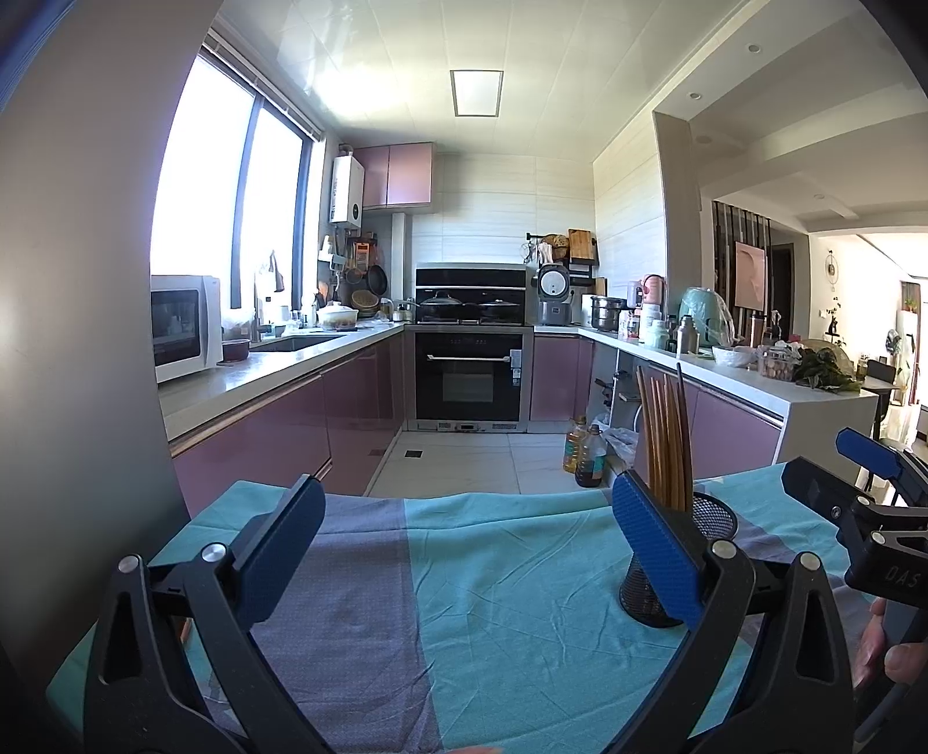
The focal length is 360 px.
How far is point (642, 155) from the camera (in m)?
1.758
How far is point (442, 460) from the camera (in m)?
2.190
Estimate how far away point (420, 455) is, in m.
2.243
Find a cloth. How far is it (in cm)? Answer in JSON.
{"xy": [456, 622], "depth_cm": 24.0}
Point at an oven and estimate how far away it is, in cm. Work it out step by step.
Position in the image: (471, 373)
Opposite edges: (414, 377), (530, 378)
Apparent span = sqrt((530 - 414)^2 + (378 - 377)^2) = 116 px
Actual span: about 82.7 cm
Distance = focal length * actual span / apparent span = 360 * 82.7 / 116 = 256.7 cm
